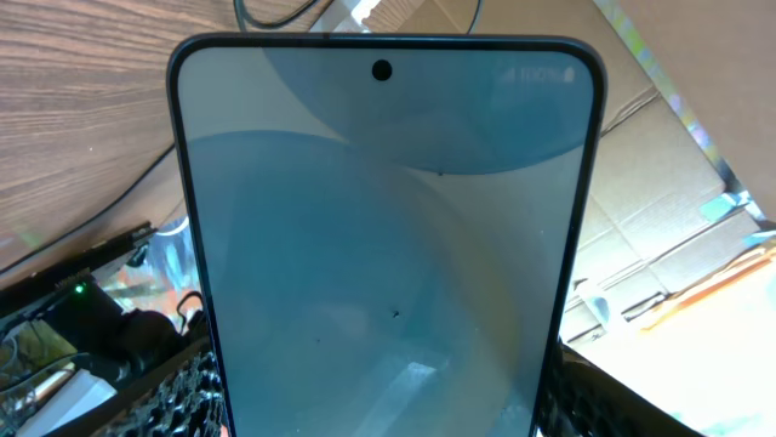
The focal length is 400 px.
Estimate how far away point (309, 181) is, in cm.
6.9
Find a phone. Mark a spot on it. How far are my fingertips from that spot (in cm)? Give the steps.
Where the fingertips would meet: at (385, 358), depth ≈ 9.5 cm
Phone: at (386, 152), depth ≈ 6.7 cm
Ahead = object depth − fingertip depth = 6.7 − 9.5 = -2.8 cm
Right of the fingertips ≈ 0.0 cm
Down from the fingertips ≈ -4.5 cm
Total distance = √(ahead² + right² + down²) = √((-2.8)² + 0.0² + (-4.5)²) = 5.3 cm
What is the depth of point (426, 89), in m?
0.064
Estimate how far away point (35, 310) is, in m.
0.423
